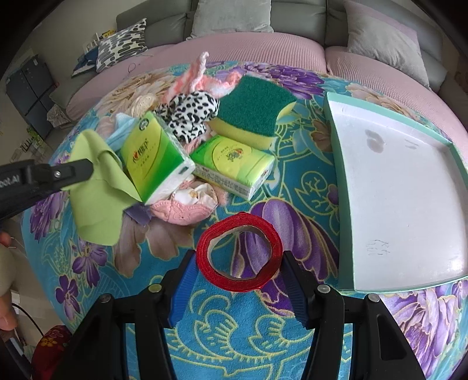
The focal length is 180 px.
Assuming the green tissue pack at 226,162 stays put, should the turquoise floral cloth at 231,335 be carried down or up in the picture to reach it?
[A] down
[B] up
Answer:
[B]
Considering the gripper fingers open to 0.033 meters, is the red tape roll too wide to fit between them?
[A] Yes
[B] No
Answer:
[A]
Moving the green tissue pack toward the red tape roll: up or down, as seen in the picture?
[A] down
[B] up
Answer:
[A]
